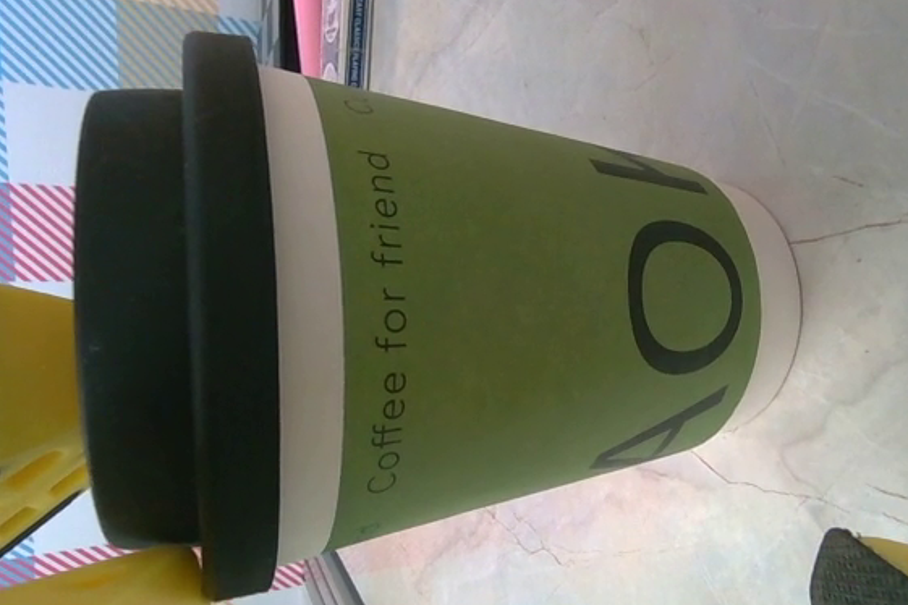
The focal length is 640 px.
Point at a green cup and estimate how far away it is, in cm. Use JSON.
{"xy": [512, 316], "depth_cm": 8.7}
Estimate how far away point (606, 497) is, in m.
0.19
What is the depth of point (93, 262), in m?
0.07
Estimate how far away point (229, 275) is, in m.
0.07
